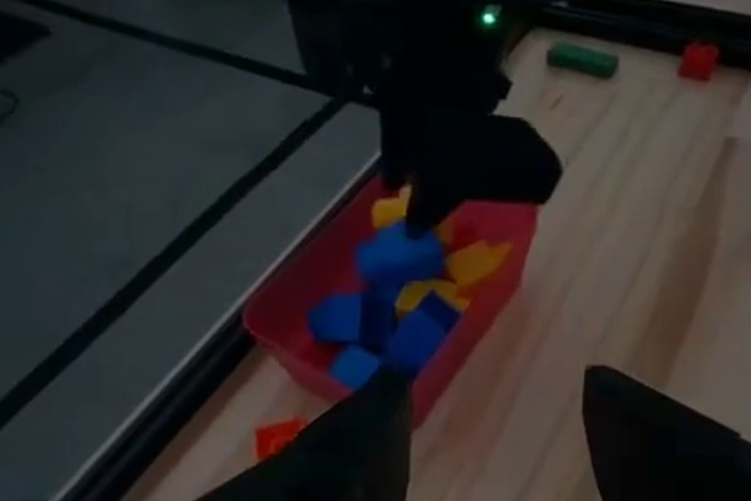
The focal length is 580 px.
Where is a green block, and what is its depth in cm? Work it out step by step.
Position in the image: (569, 57)
Edge pixels: (550, 52), (617, 68)
Size in the image = √((617 − 550)² + (68 − 52)²) = 69 px
Physical size ≈ 7.4 cm
Distance = focal length × physical size ÷ size in the image = 580 × 7.4 ÷ 69 = 62.2 cm
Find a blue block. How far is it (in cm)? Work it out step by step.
Position in the image: (400, 258)
Edge pixels: (356, 256), (441, 250)
Size in the image = √((441 − 356)² + (256 − 250)²) = 85 px
Physical size ≈ 5.8 cm
Distance = focal length × physical size ÷ size in the image = 580 × 5.8 ÷ 85 = 39.6 cm
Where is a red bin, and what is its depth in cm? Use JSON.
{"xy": [316, 274], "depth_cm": 40.6}
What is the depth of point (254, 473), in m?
0.065
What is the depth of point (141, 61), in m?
2.426
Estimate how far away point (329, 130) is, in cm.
204.6
